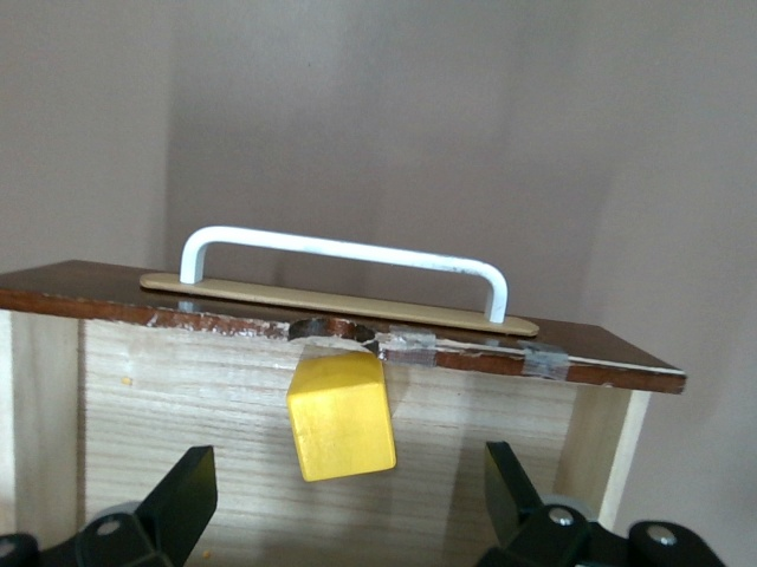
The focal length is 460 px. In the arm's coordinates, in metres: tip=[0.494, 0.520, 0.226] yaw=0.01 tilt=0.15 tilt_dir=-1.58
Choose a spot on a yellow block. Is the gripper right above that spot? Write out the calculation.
Yellow block: at (337, 402)
Spot straight below the gripper: (358, 369)
Gap right in the picture ≈ -0.010 m
Gap up in the picture ≈ -0.012 m
Picture right, in the arm's axes = (cos(yaw), sin(yaw)) = (cos(0.01), sin(0.01)) = (1.000, 0.010)
Picture up, in the arm's axes = (-sin(yaw), cos(yaw)) = (-0.010, 1.000)
Move = gap right × picture right + gap up × picture up = -0.010 × (1.000, 0.010) + (-0.012) × (-0.010, 1.000) = (-0.010, -0.012) m
New position = tip + move = (0.494, 0.520) + (-0.010, -0.012) = (0.484, 0.508) m
Length of the move = √((-0.010)² + (-0.012)²) = 0.016 m
Lined up (within 0.02 m)? 0.016 < 0.02, so yes
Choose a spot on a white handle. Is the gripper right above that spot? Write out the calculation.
White handle: at (230, 235)
Spot straight below the gripper: (358, 369)
Gap right in the picture ≈ -0.061 m
Gap up in the picture ≈ 0.067 m
Picture right, in the arm's axes = (cos(yaw), sin(yaw)) = (cos(0.01), sin(0.01)) = (1.000, 0.010)
Picture up, in the arm's axes = (-sin(yaw), cos(yaw)) = (-0.010, 1.000)
Move = gap right × picture right + gap up × picture up = -0.061 × (1.000, 0.010) + 0.067 × (-0.010, 1.000) = (-0.062, 0.066) m
New position = tip + move = (0.494, 0.520) + (-0.062, 0.066) = (0.432, 0.586) m
Length of the move = √((-0.062)² + 0.066²) = 0.091 m
Lined up (within 0.02 m)? 0.091 ≥ 0.02, so no
